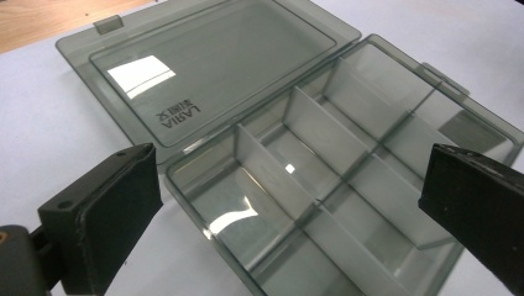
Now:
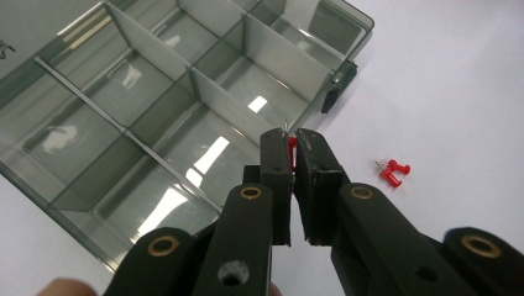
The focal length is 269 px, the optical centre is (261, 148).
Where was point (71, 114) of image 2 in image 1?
[229, 173]
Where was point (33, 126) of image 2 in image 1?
[196, 179]
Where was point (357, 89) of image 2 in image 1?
hidden
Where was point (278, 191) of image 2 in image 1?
on the gripper
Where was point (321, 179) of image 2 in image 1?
on the gripper
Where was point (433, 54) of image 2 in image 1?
out of view
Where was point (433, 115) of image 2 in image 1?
out of view
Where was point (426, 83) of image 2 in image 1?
out of view
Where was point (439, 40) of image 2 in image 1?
out of view
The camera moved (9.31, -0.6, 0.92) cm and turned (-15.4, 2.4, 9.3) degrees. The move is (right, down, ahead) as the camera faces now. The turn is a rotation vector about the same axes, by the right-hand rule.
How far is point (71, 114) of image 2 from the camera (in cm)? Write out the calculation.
Match in image 1: (229, 173)
Lens distortion: small
Corrected for the turn = (229, 173) rotated by (15.4, -2.4, -9.3) degrees = (216, 106)
Disparity in x = 216 - 71 = 145 px
Pixels from centre = 216 - 261 = -45 px
Depth = (focal length · move right - pixels from centre · move ahead) / disparity = (269 · 9.31 - (-45) · 0.92) / 145 = (2504.39 - (-41.4)) / 145 = 2545.79 / 145 = 17.6 cm
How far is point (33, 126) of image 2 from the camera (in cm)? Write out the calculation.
Match in image 1: (196, 179)
Lens distortion: small
Corrected for the turn = (196, 179) rotated by (15.4, -2.4, -9.3) degrees = (184, 118)
Disparity in x = 184 - 33 = 151 px
Pixels from centre = 184 - 261 = -77 px
Depth = (focal length · move right - pixels from centre · move ahead) / disparity = (269 · 9.31 - (-77) · 0.92) / 151 = (2504.39 - (-70.84)) / 151 = 2575.23 / 151 = 17.1 cm
